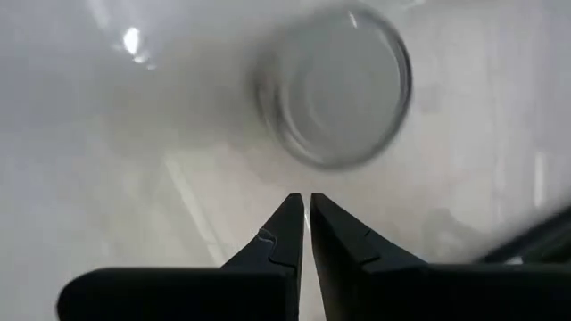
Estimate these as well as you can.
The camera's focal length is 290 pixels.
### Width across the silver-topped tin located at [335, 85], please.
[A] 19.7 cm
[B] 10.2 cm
[B] 10.2 cm

